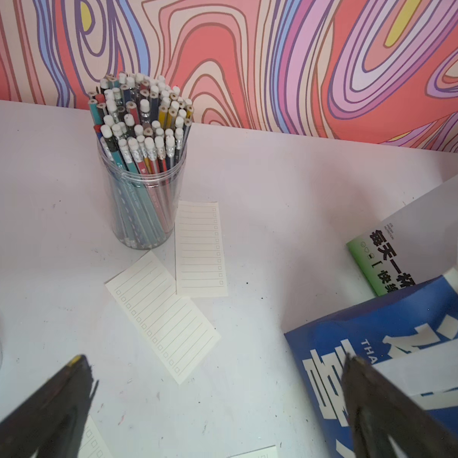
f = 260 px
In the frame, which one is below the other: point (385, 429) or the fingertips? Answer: point (385, 429)
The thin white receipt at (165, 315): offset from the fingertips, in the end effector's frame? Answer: left 6.0 centimeters; down 14.9 centimeters; forward 17.4 centimeters
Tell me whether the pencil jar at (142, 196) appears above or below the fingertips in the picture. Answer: above
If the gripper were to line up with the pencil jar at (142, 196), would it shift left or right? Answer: left
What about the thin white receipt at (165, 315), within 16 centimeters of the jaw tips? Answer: no
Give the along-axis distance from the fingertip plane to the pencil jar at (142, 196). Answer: 17.6 centimeters
